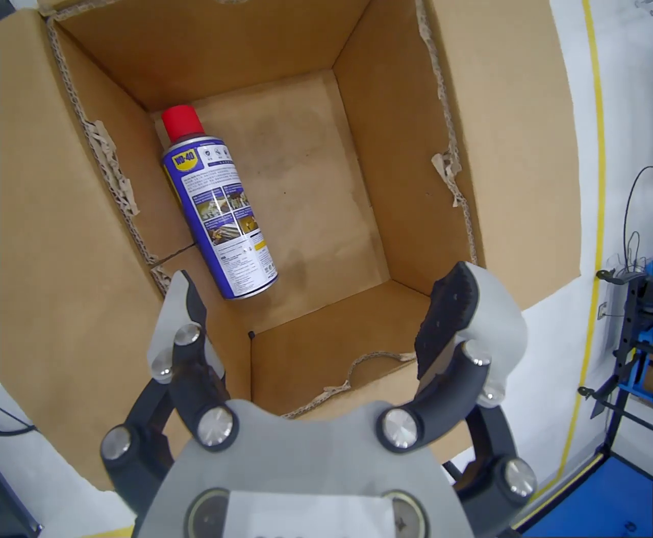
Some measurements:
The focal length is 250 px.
[INFO] the spot at (268, 307) depth value: 324 millimeters
[INFO] farther from lens, the blue spray can located at (218, 204) or the spot at (140, 388): the blue spray can located at (218, 204)
[INFO] lens-to-spot at (304, 355) distance: 256 millimeters
[INFO] the blue spray can located at (218, 204) distance from the spot at (54, 258): 124 millimeters
[INFO] the spot at (240, 134) depth value: 276 millimeters
[INFO] camera-to-spot at (565, 171) distance: 200 millimeters
[INFO] the spot at (529, 352) camera distance: 1452 millimeters
